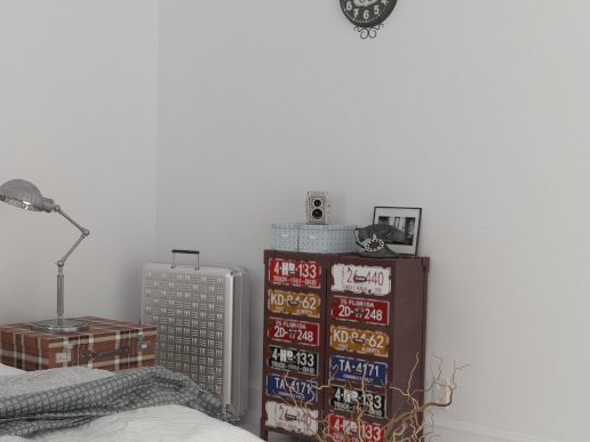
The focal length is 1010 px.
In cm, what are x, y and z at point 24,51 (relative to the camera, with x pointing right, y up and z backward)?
(-136, 85, -503)

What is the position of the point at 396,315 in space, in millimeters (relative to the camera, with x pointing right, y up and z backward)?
(434, -411, -4425)

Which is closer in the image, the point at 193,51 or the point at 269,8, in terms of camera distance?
the point at 269,8

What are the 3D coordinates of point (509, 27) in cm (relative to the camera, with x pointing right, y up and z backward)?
(90, 81, -438)

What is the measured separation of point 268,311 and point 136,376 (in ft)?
5.75

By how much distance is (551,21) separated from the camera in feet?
14.0

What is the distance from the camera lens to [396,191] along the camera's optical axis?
15.6 ft

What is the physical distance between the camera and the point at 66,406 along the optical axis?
2.97m

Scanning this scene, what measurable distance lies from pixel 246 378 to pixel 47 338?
1.23 m

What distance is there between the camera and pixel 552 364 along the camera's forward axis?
427 centimetres

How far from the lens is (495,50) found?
14.5 feet

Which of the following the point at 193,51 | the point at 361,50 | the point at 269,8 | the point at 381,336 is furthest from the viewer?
the point at 193,51

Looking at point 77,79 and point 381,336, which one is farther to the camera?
point 77,79

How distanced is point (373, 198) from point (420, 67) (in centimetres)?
64

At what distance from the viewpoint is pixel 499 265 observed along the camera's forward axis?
4.42 meters

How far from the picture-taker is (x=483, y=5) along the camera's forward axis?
175 inches

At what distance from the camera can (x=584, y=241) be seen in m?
4.18

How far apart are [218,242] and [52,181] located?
95cm

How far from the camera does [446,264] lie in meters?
4.58

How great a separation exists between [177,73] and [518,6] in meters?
2.04

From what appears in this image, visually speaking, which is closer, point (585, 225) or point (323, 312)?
point (585, 225)

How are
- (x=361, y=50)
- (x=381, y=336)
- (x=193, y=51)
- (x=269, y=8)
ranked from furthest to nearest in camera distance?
(x=193, y=51) > (x=269, y=8) > (x=361, y=50) > (x=381, y=336)

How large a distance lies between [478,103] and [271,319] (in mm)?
1382
